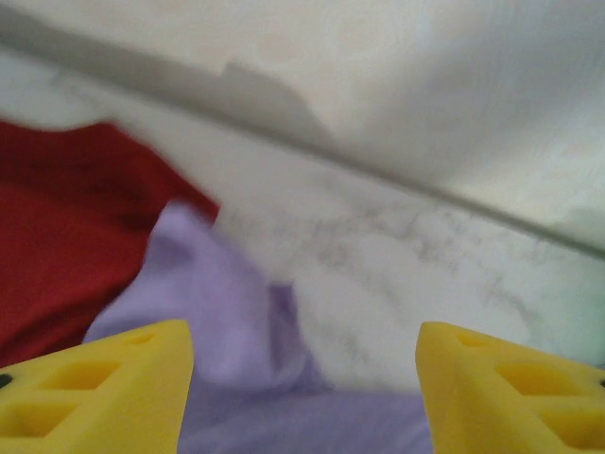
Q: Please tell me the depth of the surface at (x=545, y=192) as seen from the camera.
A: approximately 333 mm
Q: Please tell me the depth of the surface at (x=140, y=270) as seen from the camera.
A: approximately 193 mm
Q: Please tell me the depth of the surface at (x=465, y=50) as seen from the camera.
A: approximately 186 mm
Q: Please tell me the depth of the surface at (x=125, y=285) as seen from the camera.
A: approximately 192 mm
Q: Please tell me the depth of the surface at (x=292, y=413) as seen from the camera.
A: approximately 262 mm
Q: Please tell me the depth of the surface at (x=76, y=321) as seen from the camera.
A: approximately 186 mm
